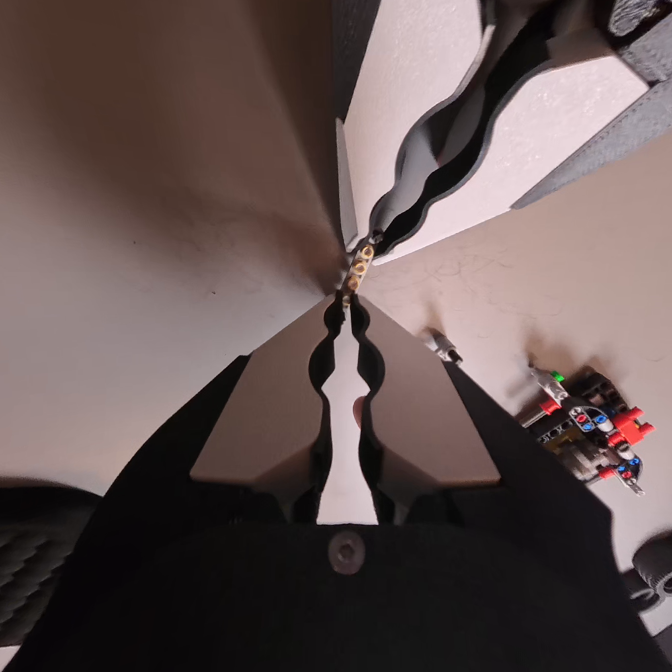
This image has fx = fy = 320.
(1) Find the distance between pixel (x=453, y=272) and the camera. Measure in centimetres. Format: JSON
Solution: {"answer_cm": 16.4}
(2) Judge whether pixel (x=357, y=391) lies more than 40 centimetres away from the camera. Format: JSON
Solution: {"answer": false}
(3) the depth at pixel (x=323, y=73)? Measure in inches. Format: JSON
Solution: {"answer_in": 5.0}
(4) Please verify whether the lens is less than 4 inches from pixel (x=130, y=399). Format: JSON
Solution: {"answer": false}
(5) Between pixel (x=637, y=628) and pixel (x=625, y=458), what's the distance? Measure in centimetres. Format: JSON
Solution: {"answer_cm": 20.1}
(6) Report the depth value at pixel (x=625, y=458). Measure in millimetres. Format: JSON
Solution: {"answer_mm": 191}
